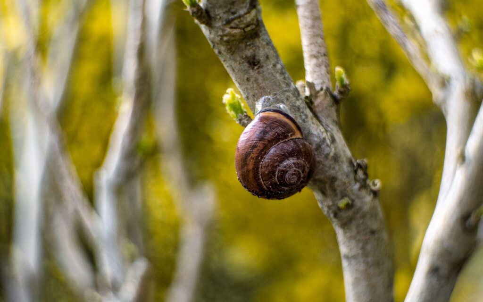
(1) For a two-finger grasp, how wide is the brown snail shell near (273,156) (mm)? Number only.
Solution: 19
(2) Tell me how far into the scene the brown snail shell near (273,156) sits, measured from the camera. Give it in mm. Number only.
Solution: 127
